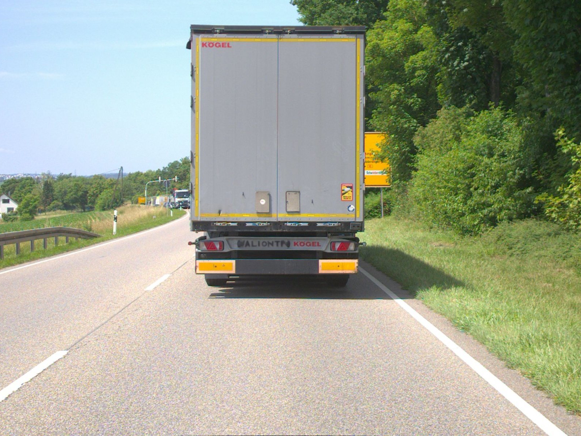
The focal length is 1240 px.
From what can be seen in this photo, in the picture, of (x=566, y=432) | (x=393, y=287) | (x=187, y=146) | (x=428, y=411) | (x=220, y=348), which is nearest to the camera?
(x=566, y=432)

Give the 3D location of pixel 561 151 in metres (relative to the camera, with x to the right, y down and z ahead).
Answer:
(7.38, -1.79, 34.01)

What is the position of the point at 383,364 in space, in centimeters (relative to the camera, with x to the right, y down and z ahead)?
(86, 135, 1158)

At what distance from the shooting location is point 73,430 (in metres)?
8.17

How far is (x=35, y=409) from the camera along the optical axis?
8869 millimetres

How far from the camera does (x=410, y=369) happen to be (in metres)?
11.2

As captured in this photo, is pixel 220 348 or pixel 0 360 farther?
pixel 220 348

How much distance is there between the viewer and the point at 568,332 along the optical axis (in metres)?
13.6

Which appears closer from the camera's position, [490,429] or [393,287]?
[490,429]

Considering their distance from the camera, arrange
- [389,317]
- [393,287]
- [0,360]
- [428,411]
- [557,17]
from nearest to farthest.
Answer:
[428,411] < [0,360] < [389,317] < [393,287] < [557,17]

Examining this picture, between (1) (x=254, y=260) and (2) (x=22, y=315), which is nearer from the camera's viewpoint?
(2) (x=22, y=315)

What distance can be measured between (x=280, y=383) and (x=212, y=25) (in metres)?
8.27

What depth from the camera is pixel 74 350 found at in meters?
12.4

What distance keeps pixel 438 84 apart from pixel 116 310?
43603mm

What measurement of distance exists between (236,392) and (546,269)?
1609 centimetres

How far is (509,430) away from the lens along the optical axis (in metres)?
8.37

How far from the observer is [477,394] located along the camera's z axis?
979cm

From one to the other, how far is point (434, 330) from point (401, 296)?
4614 mm

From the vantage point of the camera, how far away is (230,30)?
1744 centimetres

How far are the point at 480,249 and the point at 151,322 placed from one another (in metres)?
17.5

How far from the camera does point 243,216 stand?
1746 cm

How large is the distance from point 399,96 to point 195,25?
43.2 metres

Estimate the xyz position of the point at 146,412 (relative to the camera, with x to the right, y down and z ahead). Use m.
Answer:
(-1.02, 1.37, 8.79)
